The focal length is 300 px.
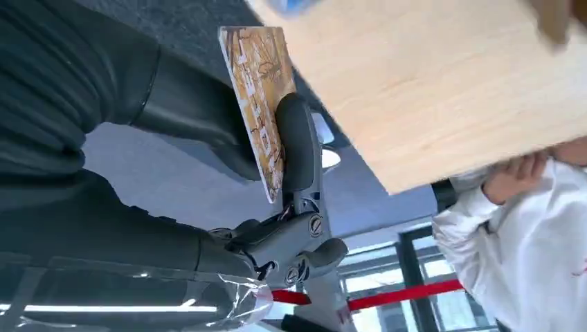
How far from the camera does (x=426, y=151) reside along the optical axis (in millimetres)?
454

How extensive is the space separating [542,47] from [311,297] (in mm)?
1032

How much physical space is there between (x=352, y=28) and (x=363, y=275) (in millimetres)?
3732

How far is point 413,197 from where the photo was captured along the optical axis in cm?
252.9

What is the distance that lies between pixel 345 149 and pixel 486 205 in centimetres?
108.6

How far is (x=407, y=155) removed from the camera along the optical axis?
1.516ft

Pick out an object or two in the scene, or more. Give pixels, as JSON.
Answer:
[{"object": "brown patterned card", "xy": [260, 96]}]

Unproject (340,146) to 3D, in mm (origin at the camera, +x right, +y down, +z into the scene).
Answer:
(269, -130, 1760)

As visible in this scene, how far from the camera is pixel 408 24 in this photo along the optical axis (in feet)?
0.849

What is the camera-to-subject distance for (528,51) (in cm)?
30.1

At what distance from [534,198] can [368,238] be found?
8.847 feet

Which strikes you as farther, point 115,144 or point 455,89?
point 115,144

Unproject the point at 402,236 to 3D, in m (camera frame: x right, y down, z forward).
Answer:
(1.229, 0.771, 3.392)

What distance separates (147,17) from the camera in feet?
3.336

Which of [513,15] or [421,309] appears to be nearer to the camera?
[513,15]

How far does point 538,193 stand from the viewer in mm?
745

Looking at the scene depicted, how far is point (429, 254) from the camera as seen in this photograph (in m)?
3.297

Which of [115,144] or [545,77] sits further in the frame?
[115,144]
